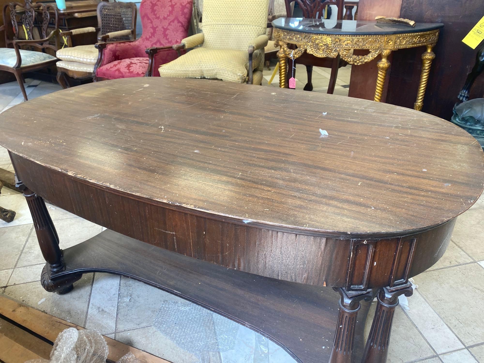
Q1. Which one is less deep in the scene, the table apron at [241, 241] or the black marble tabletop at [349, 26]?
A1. The table apron

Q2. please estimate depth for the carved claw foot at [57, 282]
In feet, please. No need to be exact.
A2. 7 feet

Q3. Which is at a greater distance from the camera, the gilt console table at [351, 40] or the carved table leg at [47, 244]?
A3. The gilt console table

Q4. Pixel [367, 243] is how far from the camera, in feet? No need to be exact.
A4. 5 feet

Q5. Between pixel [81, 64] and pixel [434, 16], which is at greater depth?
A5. Pixel [81, 64]

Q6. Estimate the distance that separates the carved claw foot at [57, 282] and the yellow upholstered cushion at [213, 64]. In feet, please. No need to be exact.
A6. 6 feet

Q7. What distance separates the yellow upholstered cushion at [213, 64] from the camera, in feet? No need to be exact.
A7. 11 feet

